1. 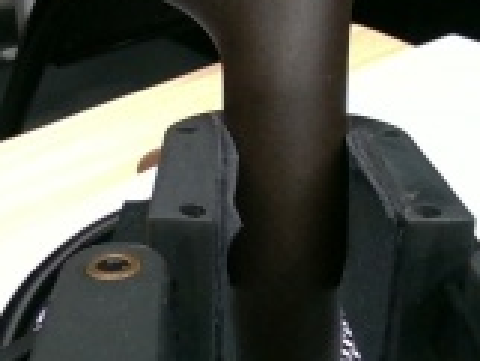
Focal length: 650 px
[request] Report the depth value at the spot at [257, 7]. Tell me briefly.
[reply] 3.7 inches, roughly.
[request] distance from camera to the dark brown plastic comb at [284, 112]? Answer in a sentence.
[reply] It's 3.8 inches away.
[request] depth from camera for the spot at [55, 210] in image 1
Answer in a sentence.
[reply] The camera is 12.3 inches from the spot at [55, 210] in image 1.
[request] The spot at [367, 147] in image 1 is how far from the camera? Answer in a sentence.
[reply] It's about 3.9 inches away.
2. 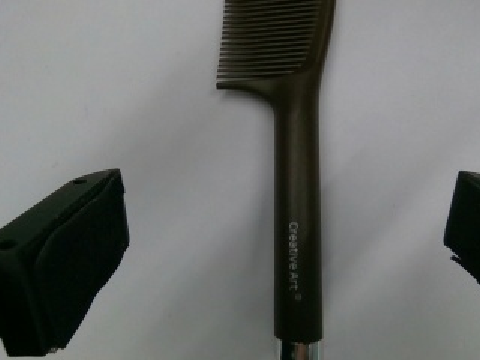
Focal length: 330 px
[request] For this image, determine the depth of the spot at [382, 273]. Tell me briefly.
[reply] Depth: 5.3 inches.
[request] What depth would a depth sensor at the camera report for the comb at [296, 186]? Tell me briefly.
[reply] Around 5.0 inches.
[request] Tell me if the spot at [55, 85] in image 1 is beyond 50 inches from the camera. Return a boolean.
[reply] False
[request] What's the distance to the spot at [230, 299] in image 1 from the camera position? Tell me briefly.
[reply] 4.0 inches or so.
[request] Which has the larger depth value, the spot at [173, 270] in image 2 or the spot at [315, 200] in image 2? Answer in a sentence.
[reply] The spot at [173, 270] in image 2 is farther.
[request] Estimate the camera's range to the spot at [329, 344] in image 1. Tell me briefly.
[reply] Roughly 4.1 inches from the viewpoint.
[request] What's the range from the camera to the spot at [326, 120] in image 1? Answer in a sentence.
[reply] I'd say 3.8 inches.
